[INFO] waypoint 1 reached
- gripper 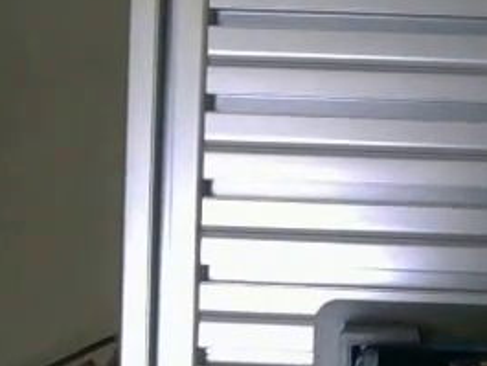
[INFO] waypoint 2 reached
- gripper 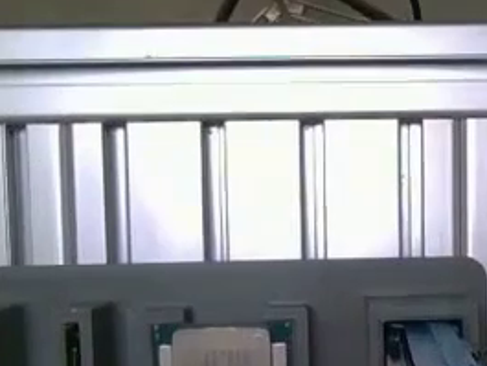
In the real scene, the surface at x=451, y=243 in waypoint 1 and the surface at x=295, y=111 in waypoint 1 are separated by 9.7 centimetres, point to point.
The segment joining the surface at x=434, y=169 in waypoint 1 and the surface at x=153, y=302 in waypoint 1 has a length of 14.7 centimetres.
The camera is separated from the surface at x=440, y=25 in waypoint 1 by 34.3 centimetres.
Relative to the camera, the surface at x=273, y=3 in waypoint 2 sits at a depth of 99.5 centimetres.
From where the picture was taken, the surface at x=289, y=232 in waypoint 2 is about 29.9 centimetres away.
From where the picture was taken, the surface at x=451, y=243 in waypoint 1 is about 33.0 centimetres away.
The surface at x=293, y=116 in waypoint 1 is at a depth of 35.3 centimetres.
